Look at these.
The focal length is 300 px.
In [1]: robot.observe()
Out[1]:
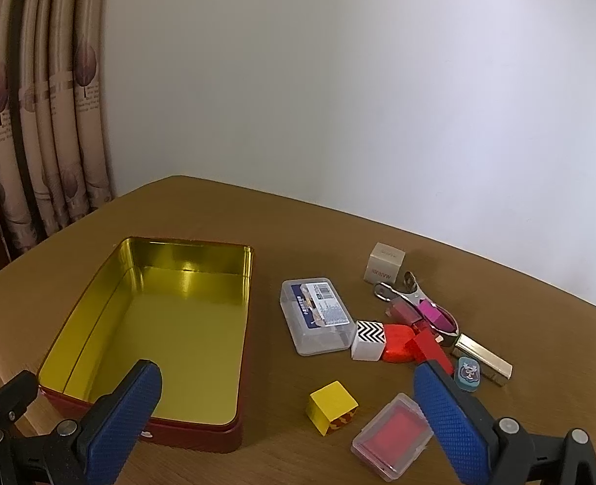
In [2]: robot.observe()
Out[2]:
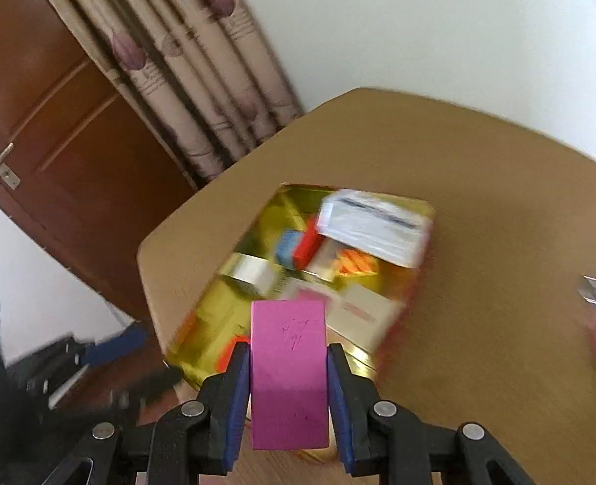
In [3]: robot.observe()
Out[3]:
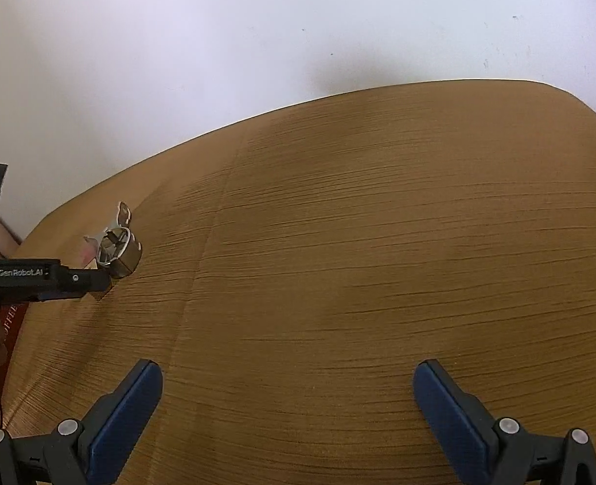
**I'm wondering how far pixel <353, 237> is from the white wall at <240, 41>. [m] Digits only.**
0.350

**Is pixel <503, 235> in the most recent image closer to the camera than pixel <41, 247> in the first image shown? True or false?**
True

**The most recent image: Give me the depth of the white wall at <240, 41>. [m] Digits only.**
0.356

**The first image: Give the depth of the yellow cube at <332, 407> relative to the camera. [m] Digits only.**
0.205

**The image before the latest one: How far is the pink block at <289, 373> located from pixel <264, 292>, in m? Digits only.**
0.191

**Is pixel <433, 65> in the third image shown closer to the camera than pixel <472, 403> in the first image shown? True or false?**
False

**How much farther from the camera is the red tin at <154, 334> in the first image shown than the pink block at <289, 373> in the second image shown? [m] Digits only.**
0.170

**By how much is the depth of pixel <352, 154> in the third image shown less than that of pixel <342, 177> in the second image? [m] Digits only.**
0.159

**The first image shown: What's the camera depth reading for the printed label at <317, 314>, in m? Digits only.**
0.287

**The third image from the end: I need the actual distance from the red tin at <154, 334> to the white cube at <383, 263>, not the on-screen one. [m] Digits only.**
0.287

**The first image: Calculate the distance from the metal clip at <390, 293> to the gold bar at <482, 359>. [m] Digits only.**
0.144

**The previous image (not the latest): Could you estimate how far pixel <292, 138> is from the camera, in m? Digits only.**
0.554

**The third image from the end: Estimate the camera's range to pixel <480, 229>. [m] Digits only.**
0.499

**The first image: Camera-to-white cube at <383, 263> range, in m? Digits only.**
0.376

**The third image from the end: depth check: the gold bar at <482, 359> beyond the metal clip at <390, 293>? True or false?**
False

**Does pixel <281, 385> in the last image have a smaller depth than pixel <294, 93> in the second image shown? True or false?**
True

